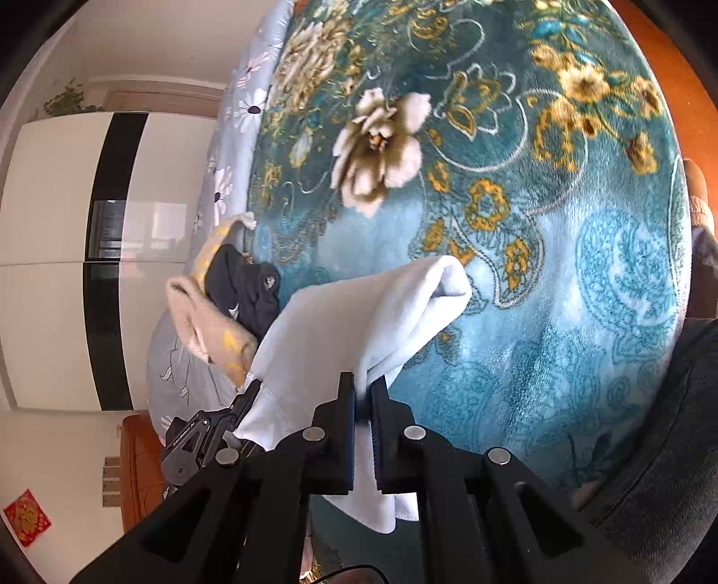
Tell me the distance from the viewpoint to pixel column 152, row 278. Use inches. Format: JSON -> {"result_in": 56.7}
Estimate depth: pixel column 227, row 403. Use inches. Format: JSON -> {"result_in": 27.6}
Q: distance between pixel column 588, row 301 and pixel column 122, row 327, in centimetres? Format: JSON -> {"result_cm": 212.4}
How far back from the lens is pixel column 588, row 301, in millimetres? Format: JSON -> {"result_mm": 122}
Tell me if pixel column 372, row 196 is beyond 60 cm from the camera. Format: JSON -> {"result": false}
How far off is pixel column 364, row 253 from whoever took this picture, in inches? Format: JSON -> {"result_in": 11.0}
